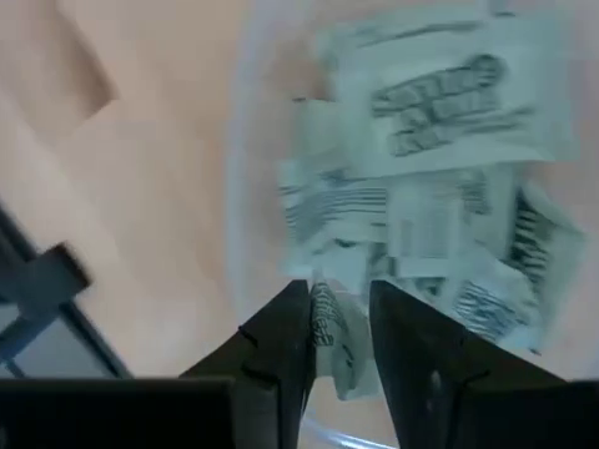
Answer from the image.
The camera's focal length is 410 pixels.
the move, not forward, that aims the claw at the pale green sachet near column 452, row 101 (centimetres)?
Answer: 2.9 right; 5.0 up
tcp to the pale green sachet near column 452, row 101 along the approach axis, how far
(Unit: centimetres) Leave out the unit.
Answer: 1.1
